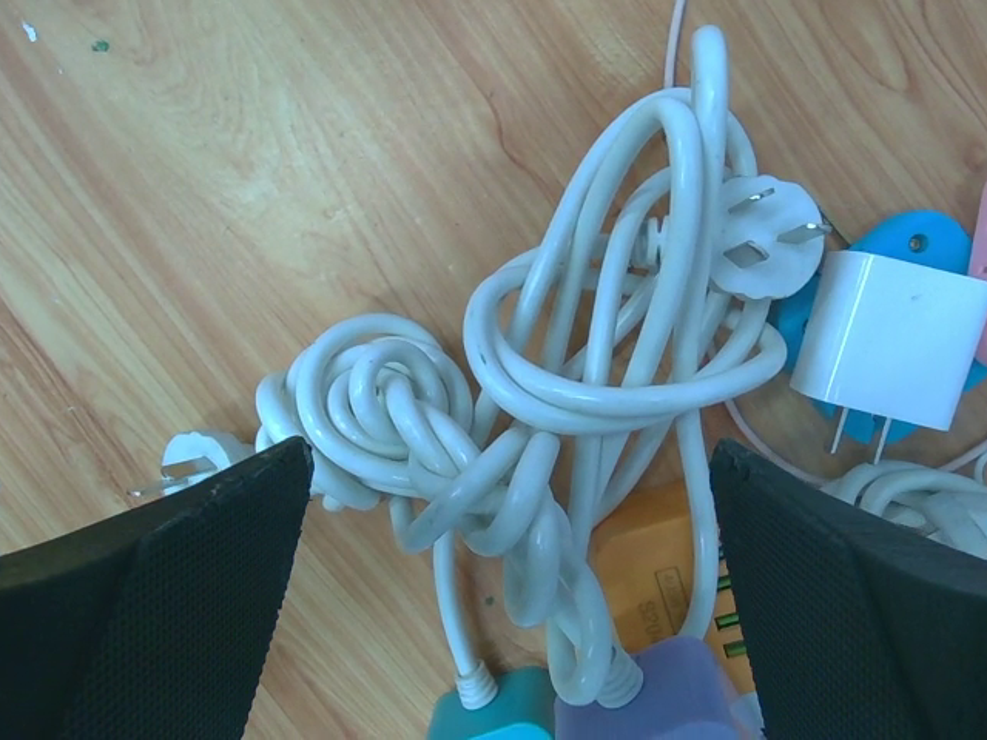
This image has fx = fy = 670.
What forward distance along the gripper's axis separates the fingertips from the white plug located at (x=898, y=319), in mm?
Answer:
Close to 42 millimetres.
Need the left-right offset of the white plug located at (x=898, y=319) wrt the fingertips. [mm]
Answer:
Close to 102 millimetres right.
